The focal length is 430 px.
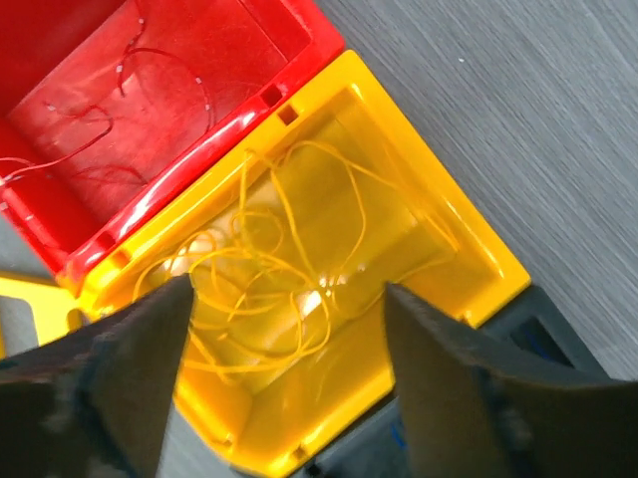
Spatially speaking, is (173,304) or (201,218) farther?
(201,218)

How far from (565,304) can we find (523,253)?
1.63 inches

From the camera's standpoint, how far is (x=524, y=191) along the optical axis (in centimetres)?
25.5

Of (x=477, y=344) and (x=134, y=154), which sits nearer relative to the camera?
(x=477, y=344)

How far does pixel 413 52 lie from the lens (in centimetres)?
24.3

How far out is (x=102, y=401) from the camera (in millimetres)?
80

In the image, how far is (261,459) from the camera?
19.4cm

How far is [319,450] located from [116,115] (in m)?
0.205

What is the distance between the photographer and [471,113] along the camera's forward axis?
0.249 meters

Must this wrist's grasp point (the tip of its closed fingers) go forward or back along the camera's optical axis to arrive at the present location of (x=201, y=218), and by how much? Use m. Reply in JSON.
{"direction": "forward", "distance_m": 0.035}

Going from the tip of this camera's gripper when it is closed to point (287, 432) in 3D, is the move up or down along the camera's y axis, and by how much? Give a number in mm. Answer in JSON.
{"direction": "down", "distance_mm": 71}

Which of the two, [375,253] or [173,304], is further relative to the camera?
[375,253]

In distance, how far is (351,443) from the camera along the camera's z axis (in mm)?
186

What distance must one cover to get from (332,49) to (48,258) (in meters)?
0.172

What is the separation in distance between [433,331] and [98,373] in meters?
0.071

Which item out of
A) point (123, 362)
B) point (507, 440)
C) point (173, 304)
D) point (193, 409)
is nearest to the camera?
point (507, 440)

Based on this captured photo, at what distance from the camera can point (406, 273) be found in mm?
254

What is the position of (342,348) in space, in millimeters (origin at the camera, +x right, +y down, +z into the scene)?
(12, 59, 233)

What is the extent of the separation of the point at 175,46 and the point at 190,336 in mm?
160

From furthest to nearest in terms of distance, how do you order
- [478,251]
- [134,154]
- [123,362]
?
1. [134,154]
2. [478,251]
3. [123,362]

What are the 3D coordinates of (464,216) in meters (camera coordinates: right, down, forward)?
(0.059, -0.009, 0.178)

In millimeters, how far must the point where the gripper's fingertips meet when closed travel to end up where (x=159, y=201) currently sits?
65

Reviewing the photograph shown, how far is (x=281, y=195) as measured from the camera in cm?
24.1

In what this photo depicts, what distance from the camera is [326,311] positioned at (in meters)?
0.256

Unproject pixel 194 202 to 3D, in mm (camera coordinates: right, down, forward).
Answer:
(-50, -15, 169)

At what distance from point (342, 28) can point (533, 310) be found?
174 millimetres

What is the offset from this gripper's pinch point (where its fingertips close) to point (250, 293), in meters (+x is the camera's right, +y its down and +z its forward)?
(-0.029, 0.015, 0.105)
